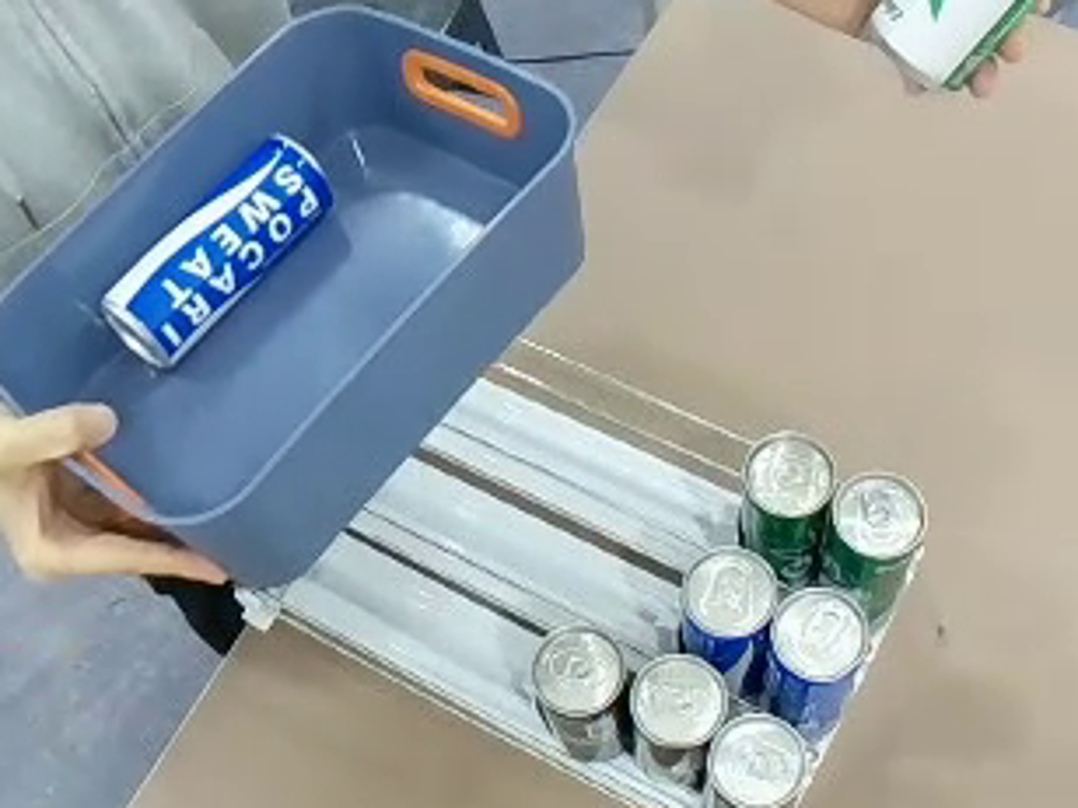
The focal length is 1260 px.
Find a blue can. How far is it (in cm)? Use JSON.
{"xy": [190, 278], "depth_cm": 63.1}
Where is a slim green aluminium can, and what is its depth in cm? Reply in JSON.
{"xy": [953, 8], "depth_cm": 47.1}
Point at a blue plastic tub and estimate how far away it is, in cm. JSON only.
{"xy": [449, 127], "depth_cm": 67.2}
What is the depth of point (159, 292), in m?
0.62
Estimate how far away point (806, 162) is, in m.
0.93
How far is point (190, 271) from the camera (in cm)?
62.8
